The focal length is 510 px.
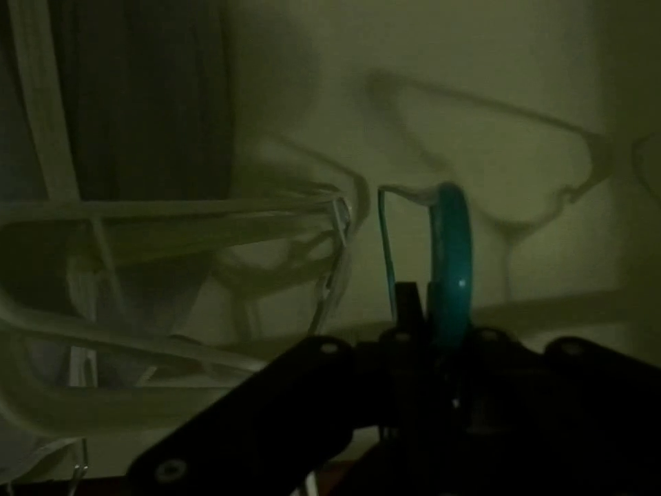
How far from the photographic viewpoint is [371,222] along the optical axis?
57.1cm

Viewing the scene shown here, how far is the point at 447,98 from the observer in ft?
1.747

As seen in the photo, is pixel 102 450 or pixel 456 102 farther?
pixel 102 450

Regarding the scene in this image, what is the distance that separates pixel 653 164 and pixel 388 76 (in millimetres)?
281

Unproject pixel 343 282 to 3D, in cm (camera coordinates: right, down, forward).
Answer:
(1.5, 4.0, 58.6)

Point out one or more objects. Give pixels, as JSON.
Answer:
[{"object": "thin teal hanger", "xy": [455, 255]}]

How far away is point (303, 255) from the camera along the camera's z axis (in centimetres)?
59.5

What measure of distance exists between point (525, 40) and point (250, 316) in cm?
43.2

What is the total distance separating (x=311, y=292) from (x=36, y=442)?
0.324 metres

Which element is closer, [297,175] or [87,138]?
[87,138]

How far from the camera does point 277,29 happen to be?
21.69 inches

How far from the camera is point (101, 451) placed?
0.655m

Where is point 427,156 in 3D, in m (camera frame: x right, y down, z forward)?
(0.105, -0.099, 0.546)

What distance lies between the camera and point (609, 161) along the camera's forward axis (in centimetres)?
51.3

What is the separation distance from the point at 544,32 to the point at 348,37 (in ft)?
0.649

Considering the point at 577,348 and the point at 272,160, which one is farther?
the point at 272,160

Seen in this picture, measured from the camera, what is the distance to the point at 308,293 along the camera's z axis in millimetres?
604

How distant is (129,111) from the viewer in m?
0.426
